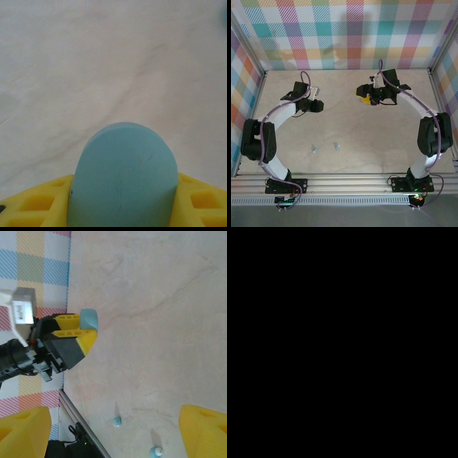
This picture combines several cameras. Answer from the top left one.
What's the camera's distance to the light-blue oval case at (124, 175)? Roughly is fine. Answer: About 7 cm from the camera.
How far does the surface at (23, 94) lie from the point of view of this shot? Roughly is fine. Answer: Roughly 17 cm from the viewpoint.
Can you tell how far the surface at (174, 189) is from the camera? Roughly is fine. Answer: Roughly 7 cm.
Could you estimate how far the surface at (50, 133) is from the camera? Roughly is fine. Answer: About 18 cm from the camera.
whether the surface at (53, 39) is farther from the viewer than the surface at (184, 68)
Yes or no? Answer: No
